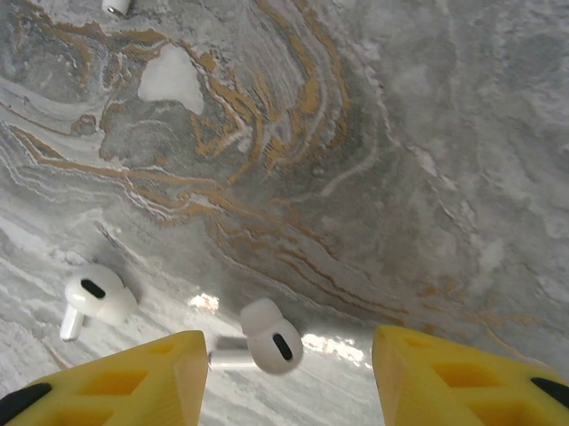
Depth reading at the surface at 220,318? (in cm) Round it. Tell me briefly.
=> I'd estimate 11 centimeters.
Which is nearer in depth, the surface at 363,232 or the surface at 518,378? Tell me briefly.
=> The surface at 518,378.
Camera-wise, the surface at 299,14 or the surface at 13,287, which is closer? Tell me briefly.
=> That's the surface at 299,14.
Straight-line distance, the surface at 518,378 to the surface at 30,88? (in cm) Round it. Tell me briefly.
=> 15 centimeters
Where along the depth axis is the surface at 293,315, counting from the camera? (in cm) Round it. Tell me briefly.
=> The surface at 293,315 sits about 11 centimeters away.
